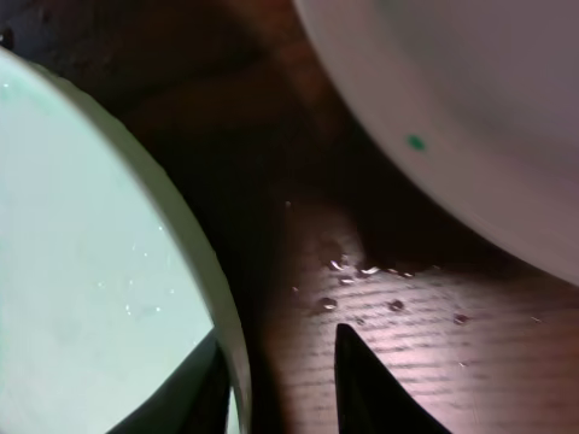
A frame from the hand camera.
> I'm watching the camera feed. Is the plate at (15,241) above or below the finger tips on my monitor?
Above.
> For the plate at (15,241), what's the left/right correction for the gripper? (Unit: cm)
Left 8.8 centimeters.
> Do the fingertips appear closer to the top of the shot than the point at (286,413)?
Yes.
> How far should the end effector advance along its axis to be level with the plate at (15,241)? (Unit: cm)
4.2 centimeters.
